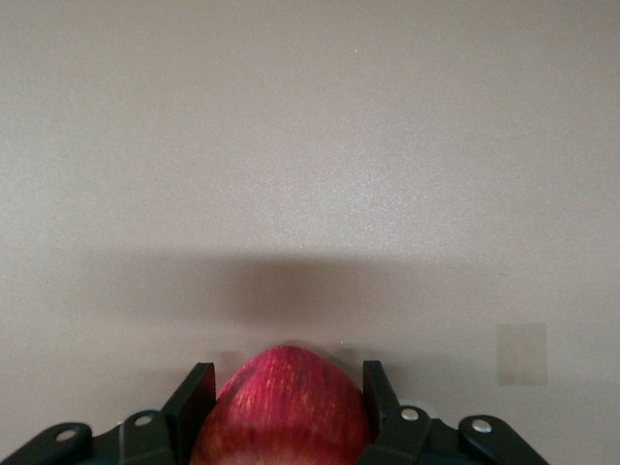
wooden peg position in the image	not in the image
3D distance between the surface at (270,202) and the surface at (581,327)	15.7 cm
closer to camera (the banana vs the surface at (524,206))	no banana in this image
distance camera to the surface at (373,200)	17.5 cm
